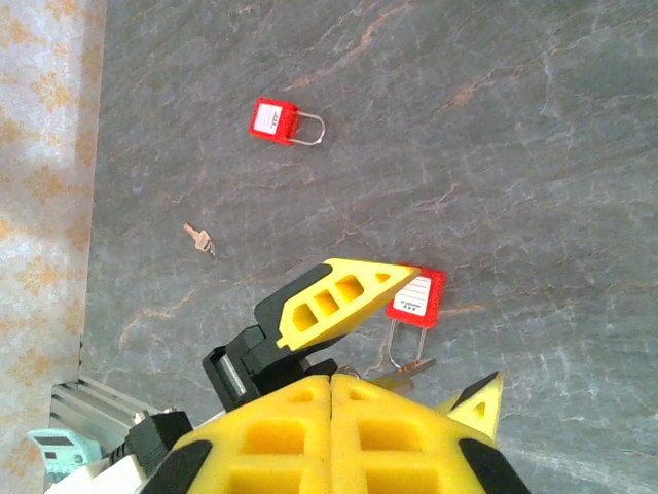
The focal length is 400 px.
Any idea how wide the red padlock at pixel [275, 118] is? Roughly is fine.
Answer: Roughly 39 millimetres.
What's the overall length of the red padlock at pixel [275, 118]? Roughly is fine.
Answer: Roughly 77 millimetres.
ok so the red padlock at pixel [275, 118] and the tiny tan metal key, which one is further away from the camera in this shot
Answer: The tiny tan metal key.
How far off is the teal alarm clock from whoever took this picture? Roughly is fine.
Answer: Roughly 558 millimetres.
